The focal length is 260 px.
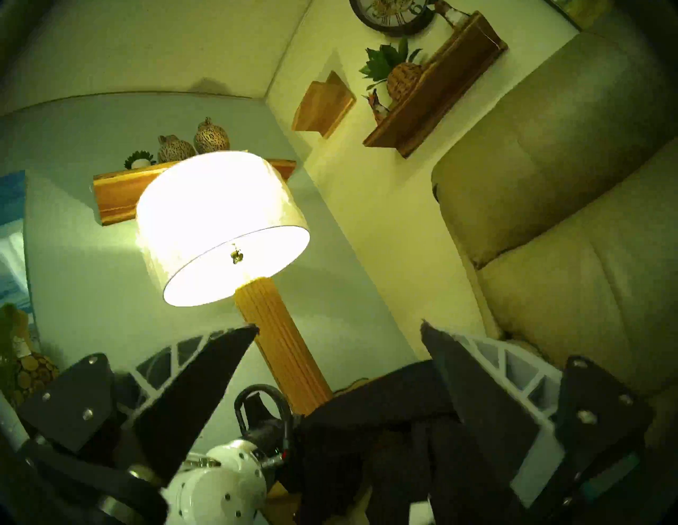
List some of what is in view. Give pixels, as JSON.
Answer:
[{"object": "jacket", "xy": [384, 421]}]

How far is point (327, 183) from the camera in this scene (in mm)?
1613

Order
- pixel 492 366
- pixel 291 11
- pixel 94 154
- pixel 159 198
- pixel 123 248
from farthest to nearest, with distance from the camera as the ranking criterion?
pixel 291 11 > pixel 94 154 > pixel 123 248 > pixel 159 198 > pixel 492 366

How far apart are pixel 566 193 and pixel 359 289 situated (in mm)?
1152

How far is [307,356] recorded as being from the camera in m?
0.691

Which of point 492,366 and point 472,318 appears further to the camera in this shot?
point 472,318

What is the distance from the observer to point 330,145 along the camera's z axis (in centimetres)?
151.2

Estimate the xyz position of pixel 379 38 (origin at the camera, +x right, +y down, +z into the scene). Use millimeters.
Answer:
(214, -1049, 1097)

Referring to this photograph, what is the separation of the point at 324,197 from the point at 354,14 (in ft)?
3.367

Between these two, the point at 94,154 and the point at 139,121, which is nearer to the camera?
the point at 94,154

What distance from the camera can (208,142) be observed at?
1137 millimetres

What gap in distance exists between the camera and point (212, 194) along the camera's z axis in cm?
57.9

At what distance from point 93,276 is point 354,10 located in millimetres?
1645

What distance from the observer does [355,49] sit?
1.208 meters

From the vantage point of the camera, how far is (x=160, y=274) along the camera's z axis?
575 millimetres

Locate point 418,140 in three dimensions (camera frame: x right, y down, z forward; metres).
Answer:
(0.368, -0.517, 1.103)

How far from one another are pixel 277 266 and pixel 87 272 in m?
0.714

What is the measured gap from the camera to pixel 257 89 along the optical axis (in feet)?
5.649
